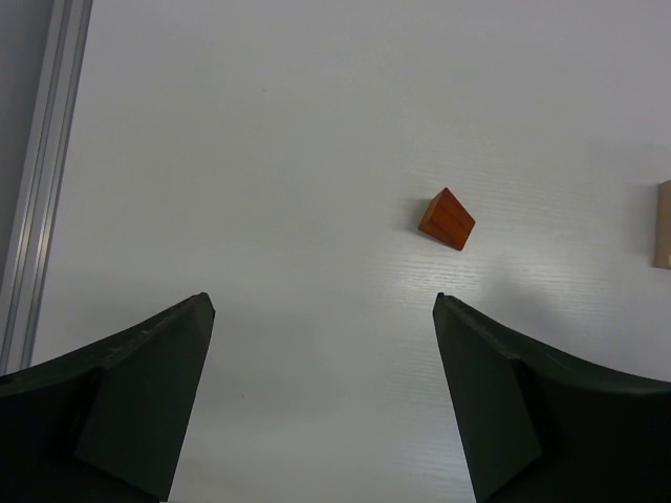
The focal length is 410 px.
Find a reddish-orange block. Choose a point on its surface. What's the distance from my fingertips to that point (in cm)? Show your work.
Where the fingertips would meet: at (320, 303), depth ≈ 14.9 cm
Reddish-orange block: at (446, 222), depth ≈ 32.1 cm
Ahead = object depth − fingertip depth = 32.1 − 14.9 = 17.2 cm
Right of the fingertips ≈ 9.0 cm
Down from the fingertips ≈ -4.1 cm
Total distance = √(ahead² + right² + down²) = √(17.2² + 9.0² + (-4.1)²) = 19.8 cm
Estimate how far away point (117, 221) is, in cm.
34.1
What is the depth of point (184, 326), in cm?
12.3
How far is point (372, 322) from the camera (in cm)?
33.8
